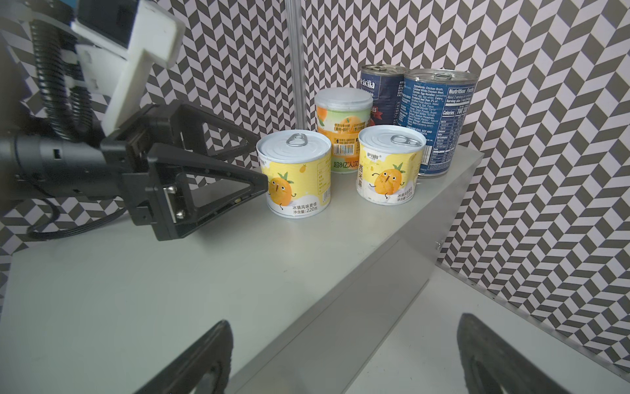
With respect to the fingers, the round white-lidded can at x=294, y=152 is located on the left.
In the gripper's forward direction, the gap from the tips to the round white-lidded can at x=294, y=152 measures 15.5cm.
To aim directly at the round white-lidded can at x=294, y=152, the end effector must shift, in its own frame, up.
